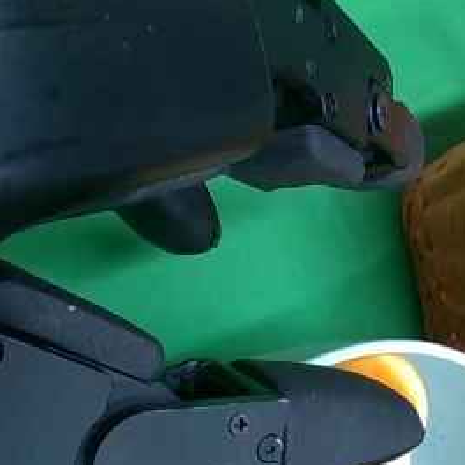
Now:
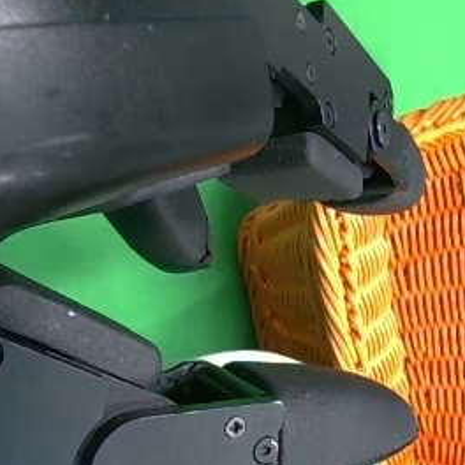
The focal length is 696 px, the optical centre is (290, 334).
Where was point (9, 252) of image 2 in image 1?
hidden
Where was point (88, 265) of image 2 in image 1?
[240, 238]
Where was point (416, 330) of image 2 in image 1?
out of view
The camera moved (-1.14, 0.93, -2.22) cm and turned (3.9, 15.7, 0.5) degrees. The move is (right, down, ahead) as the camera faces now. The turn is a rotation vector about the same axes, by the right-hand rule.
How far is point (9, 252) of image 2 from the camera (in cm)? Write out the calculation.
In image 1: hidden, so can't triangulate
Depth ≈ 25.9 cm
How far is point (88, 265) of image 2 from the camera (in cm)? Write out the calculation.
In image 1: (240, 238)
Lens distortion: small
With the camera's turn undone = (240, 238) rotated by (-3.9, -15.7, -0.5) degrees = (40, 283)
Disparity in x = 40 − 88 = -48 px
Pixels from centre = 40 − 290 = -250 px
Depth = (focal length × move right − pixels from centre × move ahead) / disparity = (696 × (-1.14) − (-250) × (-2.22)) / (-48) = (-793.44 − 555) / (-48) = -1348.44 / (-48) = 28.1 cm
